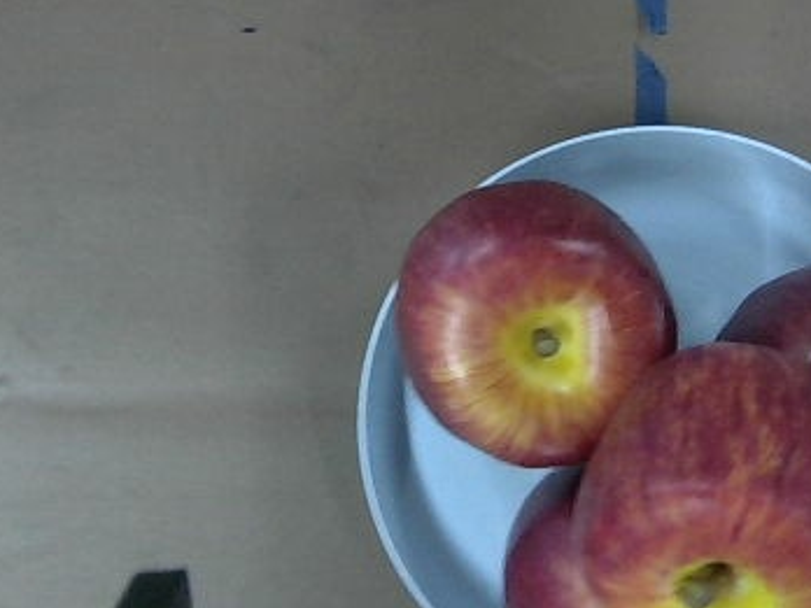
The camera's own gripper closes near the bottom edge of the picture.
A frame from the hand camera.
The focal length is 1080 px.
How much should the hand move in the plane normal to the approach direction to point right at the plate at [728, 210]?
You'd move 7.7 cm right and 3.7 cm up.
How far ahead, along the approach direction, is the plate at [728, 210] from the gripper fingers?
Estimated 18.1 cm.
